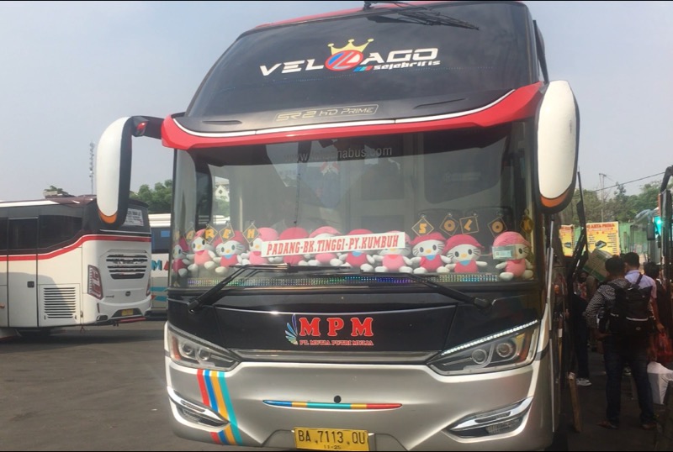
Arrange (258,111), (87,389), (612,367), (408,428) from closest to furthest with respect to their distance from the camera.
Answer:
(408,428)
(258,111)
(612,367)
(87,389)

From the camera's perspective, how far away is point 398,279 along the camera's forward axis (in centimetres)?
395

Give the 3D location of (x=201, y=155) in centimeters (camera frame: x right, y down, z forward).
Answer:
(-91, -48, 455)

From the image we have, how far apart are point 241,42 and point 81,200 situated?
10.1 m

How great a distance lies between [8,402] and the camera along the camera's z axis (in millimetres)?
8250

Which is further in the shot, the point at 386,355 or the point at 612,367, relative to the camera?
the point at 612,367

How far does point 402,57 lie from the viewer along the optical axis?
4688mm

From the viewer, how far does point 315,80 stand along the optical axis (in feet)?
15.4

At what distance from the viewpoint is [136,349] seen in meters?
13.4

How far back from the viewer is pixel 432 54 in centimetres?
466

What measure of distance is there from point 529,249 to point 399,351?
0.98 meters

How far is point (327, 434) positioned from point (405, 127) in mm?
1891

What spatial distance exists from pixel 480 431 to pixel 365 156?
1777 millimetres

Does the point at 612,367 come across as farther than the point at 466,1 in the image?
Yes

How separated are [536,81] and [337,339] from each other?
2183 mm

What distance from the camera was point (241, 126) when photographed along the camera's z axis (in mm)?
4395

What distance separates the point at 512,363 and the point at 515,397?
7.5 inches

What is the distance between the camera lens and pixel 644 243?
17938 millimetres

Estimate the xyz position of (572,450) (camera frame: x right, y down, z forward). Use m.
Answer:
(1.94, 1.85, 5.53)

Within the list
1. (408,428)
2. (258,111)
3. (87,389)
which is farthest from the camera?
(87,389)

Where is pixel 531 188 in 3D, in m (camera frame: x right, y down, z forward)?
(1.16, -0.22, 4.02)

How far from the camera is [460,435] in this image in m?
3.79
